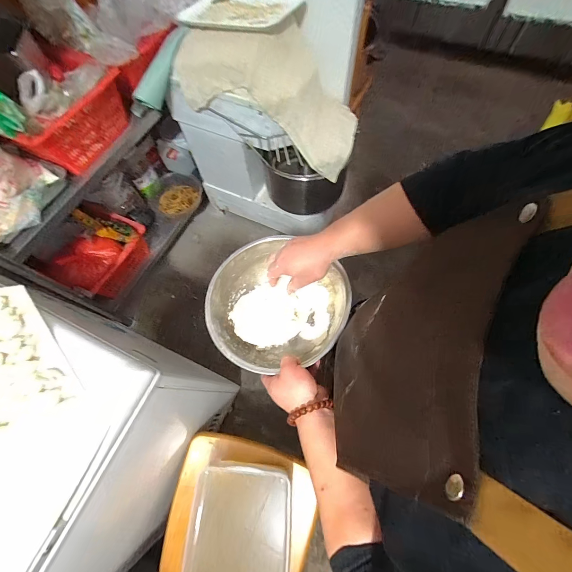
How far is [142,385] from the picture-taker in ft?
1.690

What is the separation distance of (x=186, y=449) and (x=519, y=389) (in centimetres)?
105.0

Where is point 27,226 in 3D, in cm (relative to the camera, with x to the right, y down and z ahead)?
(-83.2, -19.1, 90.3)

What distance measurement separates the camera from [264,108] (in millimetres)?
985

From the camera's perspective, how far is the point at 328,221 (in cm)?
170.1

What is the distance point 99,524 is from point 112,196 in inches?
52.49

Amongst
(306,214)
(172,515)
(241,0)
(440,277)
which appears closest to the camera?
(440,277)

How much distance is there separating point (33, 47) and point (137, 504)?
1.569 metres

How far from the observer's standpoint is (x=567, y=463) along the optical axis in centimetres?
14.1

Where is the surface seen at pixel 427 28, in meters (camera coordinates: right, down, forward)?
(0.831, -1.515, 1.650)

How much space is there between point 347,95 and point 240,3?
1.039m

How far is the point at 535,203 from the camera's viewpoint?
21.7 centimetres

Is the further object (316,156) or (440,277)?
(316,156)

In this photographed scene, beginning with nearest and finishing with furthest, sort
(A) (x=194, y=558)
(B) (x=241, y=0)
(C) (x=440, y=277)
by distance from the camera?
(C) (x=440, y=277) → (A) (x=194, y=558) → (B) (x=241, y=0)

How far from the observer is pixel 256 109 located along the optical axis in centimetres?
98.5

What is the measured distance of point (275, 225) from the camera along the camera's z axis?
1623mm

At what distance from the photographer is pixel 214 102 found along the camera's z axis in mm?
1019

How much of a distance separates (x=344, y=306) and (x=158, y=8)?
1231mm

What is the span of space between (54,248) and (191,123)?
77.6 cm

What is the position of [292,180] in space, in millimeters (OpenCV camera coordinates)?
(27, -446, 1189)

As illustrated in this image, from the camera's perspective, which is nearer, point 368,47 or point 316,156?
point 316,156

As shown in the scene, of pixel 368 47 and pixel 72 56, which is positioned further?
pixel 368 47

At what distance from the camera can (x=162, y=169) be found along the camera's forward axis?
158.0 cm
